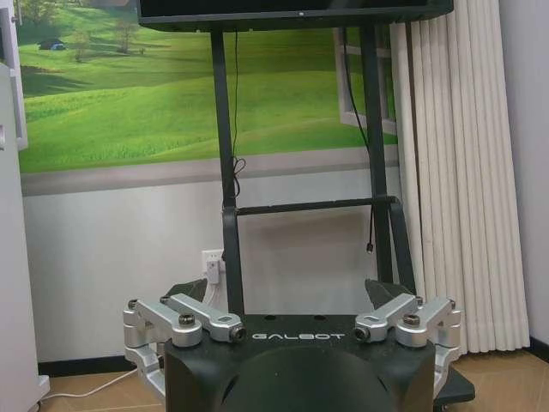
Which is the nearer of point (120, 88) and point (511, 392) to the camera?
point (511, 392)

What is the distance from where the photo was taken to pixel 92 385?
117.1cm

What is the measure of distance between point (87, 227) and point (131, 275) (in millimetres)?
243

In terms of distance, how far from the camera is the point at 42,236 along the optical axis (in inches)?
49.11

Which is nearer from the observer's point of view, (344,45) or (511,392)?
(511,392)

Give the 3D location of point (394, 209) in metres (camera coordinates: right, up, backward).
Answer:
(0.385, -0.004, -1.039)

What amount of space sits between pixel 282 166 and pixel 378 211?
0.385m

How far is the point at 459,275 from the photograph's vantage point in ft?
3.755

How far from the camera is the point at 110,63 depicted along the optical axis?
4.056 feet

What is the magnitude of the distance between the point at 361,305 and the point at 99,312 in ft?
3.270

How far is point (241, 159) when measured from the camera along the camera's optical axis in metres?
1.259

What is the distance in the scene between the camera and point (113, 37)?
1234 millimetres

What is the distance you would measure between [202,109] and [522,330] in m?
1.377

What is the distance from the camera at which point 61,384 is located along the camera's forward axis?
1.197 metres

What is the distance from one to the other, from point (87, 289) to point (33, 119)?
26.11 inches

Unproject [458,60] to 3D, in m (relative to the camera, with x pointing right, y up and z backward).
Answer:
(0.640, 0.503, -1.128)

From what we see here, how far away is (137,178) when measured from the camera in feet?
4.105

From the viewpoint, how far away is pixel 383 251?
3.819 feet

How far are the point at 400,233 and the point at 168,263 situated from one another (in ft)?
2.712

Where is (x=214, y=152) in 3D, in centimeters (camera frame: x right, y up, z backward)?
(-20.9, 21.1, -125.6)

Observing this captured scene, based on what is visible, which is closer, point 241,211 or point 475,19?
point 241,211
